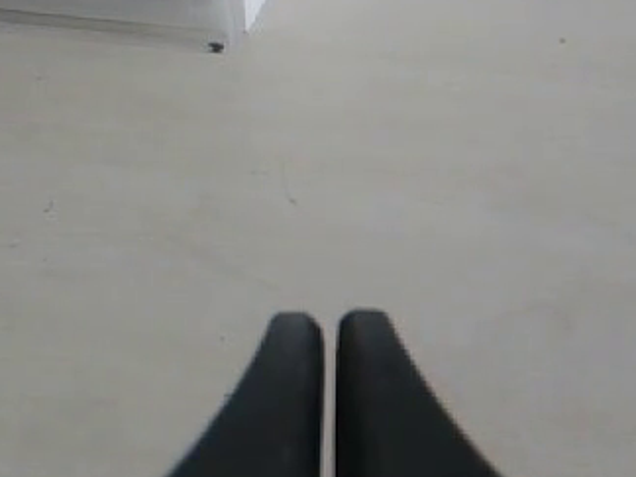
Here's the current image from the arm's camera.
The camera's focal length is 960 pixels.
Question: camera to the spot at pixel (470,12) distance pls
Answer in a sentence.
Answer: From the viewpoint of this photo, the spot at pixel (470,12) is 51.2 centimetres away.

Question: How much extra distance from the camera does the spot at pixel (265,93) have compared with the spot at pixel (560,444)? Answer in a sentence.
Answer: Behind the spot at pixel (560,444), at a greater camera distance, sits the spot at pixel (265,93), by 15.1 centimetres.

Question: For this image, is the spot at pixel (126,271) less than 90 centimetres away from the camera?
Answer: Yes.

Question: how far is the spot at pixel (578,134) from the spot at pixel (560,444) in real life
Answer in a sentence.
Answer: The spot at pixel (560,444) and the spot at pixel (578,134) are 16.5 centimetres apart.

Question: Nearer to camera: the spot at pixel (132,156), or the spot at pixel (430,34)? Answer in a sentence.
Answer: Between the spot at pixel (132,156) and the spot at pixel (430,34), the one that comes first in depth is the spot at pixel (132,156).

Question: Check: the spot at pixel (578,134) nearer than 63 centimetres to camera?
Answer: Yes.

